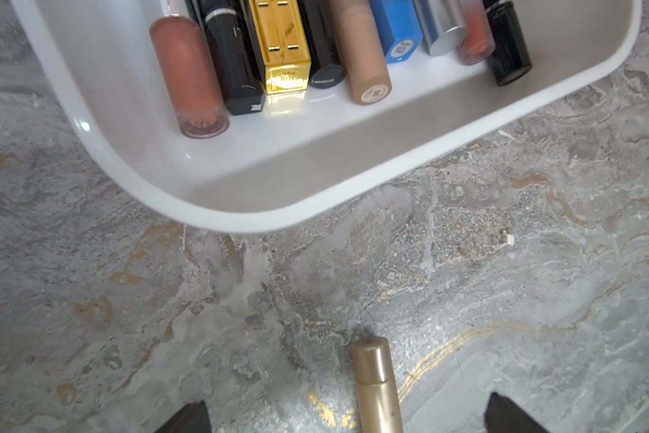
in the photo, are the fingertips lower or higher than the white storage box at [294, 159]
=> The fingertips are lower in the photo.
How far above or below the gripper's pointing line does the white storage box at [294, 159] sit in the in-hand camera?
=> That's 5.5 cm up, gripper frame.
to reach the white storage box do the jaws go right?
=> no
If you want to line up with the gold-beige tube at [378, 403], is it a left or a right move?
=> Right for the gold-beige tube at [378, 403].
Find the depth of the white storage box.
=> Close to 15.8 cm.
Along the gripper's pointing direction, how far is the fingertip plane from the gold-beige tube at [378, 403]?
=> 3.2 cm ahead.
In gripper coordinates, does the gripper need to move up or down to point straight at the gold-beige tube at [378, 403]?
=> It's down.
